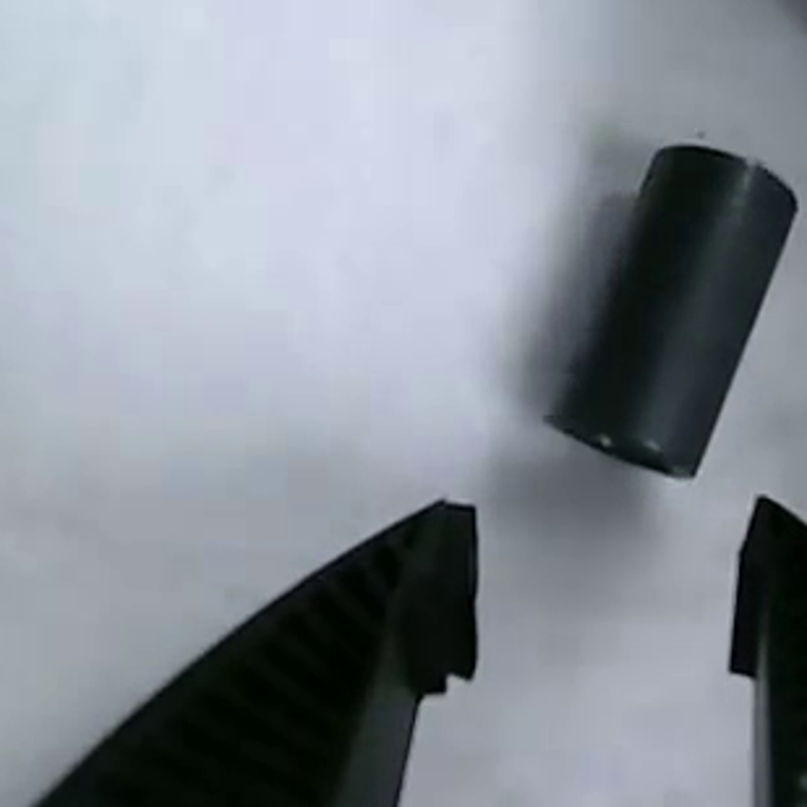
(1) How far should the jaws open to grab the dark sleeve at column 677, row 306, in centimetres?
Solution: ~1.9 cm
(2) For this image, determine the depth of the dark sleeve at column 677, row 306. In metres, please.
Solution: ~0.148 m
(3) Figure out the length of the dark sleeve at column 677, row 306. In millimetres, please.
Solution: ~41 mm
